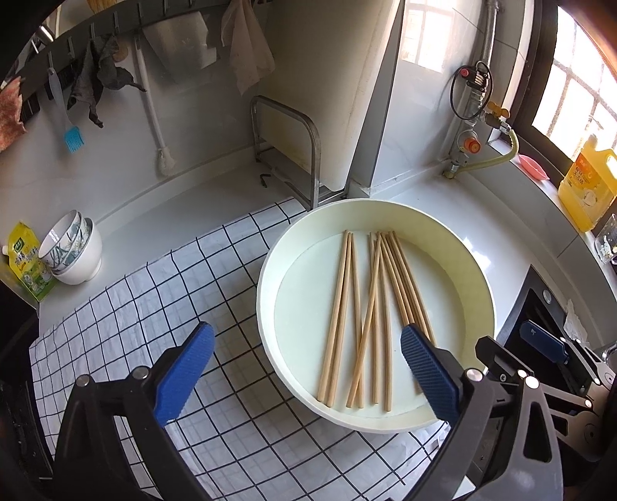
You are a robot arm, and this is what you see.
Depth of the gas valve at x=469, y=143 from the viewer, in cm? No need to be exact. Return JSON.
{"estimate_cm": 37}
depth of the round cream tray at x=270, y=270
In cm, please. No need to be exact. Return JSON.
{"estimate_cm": 26}
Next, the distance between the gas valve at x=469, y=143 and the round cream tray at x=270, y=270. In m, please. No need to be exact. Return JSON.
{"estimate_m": 0.47}
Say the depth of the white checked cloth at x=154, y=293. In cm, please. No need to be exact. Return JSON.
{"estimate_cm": 31}
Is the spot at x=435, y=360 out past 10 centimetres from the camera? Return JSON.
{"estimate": false}
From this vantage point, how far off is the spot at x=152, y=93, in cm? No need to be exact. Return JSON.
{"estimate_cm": 26}
